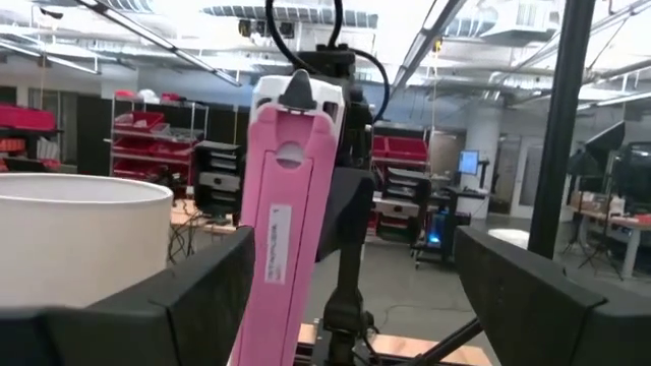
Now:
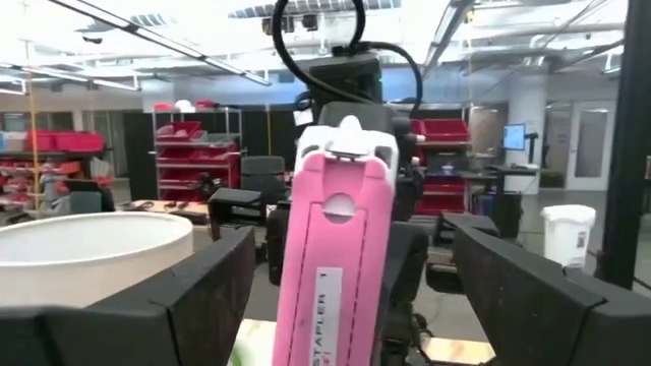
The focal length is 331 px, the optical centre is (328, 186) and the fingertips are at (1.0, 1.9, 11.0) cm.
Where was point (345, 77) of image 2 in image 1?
[324, 63]
